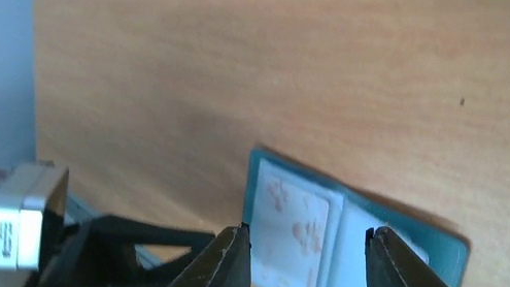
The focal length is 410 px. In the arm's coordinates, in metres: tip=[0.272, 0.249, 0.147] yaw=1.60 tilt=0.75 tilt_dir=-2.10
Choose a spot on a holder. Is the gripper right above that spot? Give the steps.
Holder: pixel (334, 246)
Going straight down, the gripper lands at: (479, 154)
Error right in the picture ≈ -0.080 m
Error up in the picture ≈ -0.066 m
Picture right, in the arm's axes = (cos(yaw), sin(yaw)) = (cos(1.60), sin(1.60)) = (-0.029, 1.000)
Picture up, in the arm's axes = (-sin(yaw), cos(yaw)) = (-1.000, -0.029)
Move = error right · picture right + error up · picture up = -0.080 · (-0.029, 1.000) + (-0.066) · (-1.000, -0.029) = (0.068, -0.078) m
Target = tip + move = (0.272, 0.249) + (0.068, -0.078) = (0.340, 0.171) m
Distance to move = √(0.068² + (-0.078)²) = 0.103 m
Lined up (within 0.02 m)? 0.103 ≥ 0.02, so no
